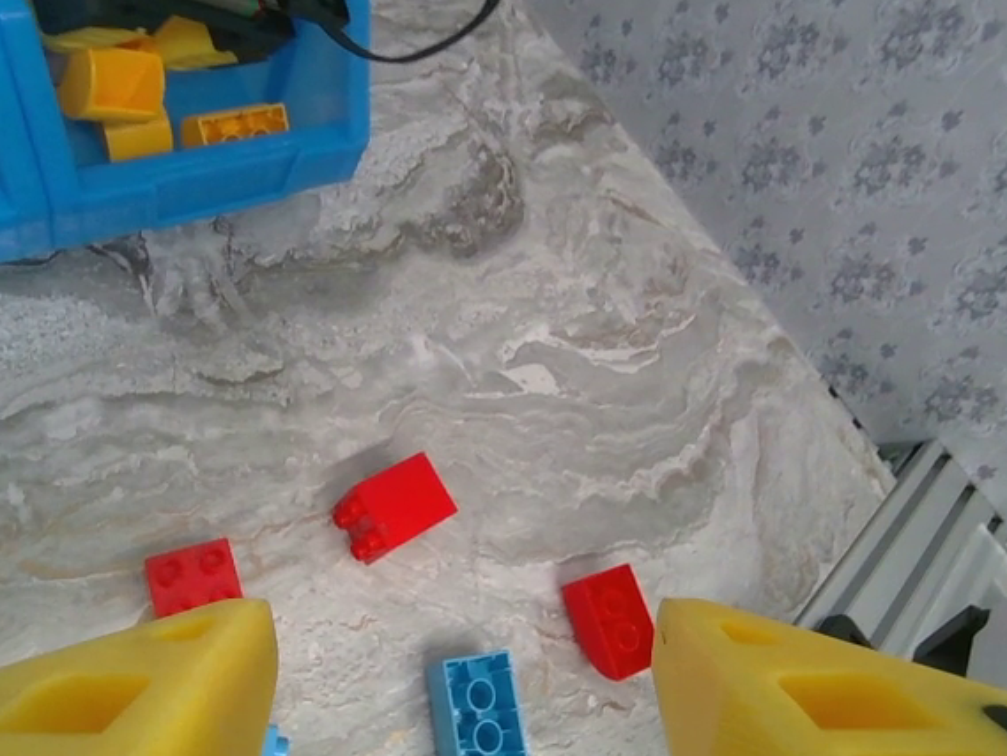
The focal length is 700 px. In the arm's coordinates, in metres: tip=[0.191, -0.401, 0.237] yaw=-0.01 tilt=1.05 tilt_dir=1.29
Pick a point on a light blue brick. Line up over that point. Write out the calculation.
Light blue brick: at (482, 730)
Going straight down, the gripper lands at: (220, 733)
Gap right in the image ≈ 0.103 m
Gap up in the image ≈ 0.004 m
Image right, in the arm's axes = (cos(yaw), sin(yaw)) = (cos(-0.01), sin(-0.01)) = (1.000, -0.010)
Image up, in the arm's axes = (-sin(yaw), cos(yaw)) = (0.010, 1.000)
Move = gap right × image right + gap up × image up = 0.103 × (1.000, -0.010) + 0.004 × (0.010, 1.000) = (0.103, 0.003) m
New position = tip + move = (0.191, -0.401) + (0.103, 0.003) = (0.294, -0.398) m
Length of the move = √(0.103² + 0.003²) = 0.103 m
Lined up before the move (within 0.02 m)? 0.103 ≥ 0.02, so no
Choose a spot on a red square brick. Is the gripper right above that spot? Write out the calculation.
Red square brick: at (193, 574)
Going straight down, the gripper lands at: (220, 733)
Gap right in the image ≈ -0.023 m
Gap up in the image ≈ 0.053 m
Image right, in the arm's axes = (cos(yaw), sin(yaw)) = (cos(-0.01), sin(-0.01)) = (1.000, -0.010)
Image up, in the arm's axes = (-sin(yaw), cos(yaw)) = (0.010, 1.000)
Move = gap right × image right + gap up × image up = -0.023 × (1.000, -0.010) + 0.053 × (0.010, 1.000) = (-0.022, 0.053) m
New position = tip + move = (0.191, -0.401) + (-0.022, 0.053) = (0.169, -0.348) m
Length of the move = √((-0.022)² + 0.053²) = 0.057 m
Lined up (within 0.02 m)? 0.057 ≥ 0.02, so no
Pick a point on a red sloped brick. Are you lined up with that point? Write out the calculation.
Red sloped brick: at (392, 505)
Going straight down, the gripper lands at: (220, 733)
Gap right in the image ≈ 0.050 m
Gap up in the image ≈ 0.088 m
Image right, in the arm's axes = (cos(yaw), sin(yaw)) = (cos(-0.01), sin(-0.01)) = (1.000, -0.010)
Image up, in the arm's axes = (-sin(yaw), cos(yaw)) = (0.010, 1.000)
Move = gap right × image right + gap up × image up = 0.050 × (1.000, -0.010) + 0.088 × (0.010, 1.000) = (0.051, 0.087) m
New position = tip + move = (0.191, -0.401) + (0.051, 0.087) = (0.242, -0.314) m
Length of the move = √(0.051² + 0.087²) = 0.101 m
Lined up (within 0.02 m)? 0.101 ≥ 0.02, so no
